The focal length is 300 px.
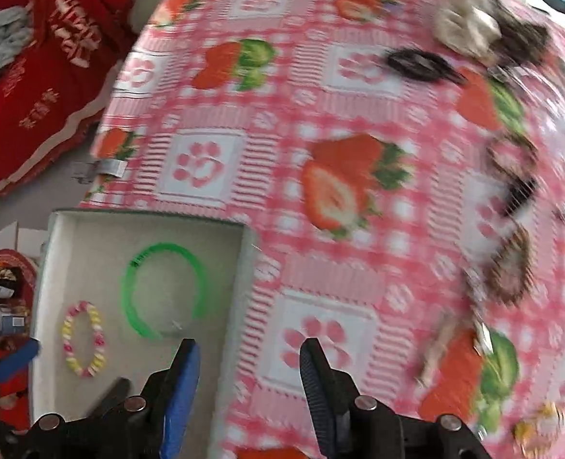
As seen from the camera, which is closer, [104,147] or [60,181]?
[104,147]

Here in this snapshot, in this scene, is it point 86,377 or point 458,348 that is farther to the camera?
point 86,377

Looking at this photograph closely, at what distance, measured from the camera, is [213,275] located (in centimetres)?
20.9

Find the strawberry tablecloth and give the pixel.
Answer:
(334,103)

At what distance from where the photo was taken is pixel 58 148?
2.988 ft

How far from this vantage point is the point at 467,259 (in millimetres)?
187

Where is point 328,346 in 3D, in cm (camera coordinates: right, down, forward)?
(3.3, 7.8, 19.0)

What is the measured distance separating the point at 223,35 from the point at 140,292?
0.949 ft

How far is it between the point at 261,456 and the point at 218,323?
0.363 ft

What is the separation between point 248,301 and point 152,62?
303mm

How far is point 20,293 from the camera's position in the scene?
1.654ft

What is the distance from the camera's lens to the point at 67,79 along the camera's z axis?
2.193 ft

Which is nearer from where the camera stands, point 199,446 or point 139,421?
point 139,421

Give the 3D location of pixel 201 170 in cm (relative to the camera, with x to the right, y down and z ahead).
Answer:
(-6.7, -5.1, 24.2)

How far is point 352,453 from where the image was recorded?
6.0 cm

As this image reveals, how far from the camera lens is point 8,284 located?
0.47 metres

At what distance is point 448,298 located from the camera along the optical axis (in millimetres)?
183

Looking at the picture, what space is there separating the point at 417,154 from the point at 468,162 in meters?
0.05
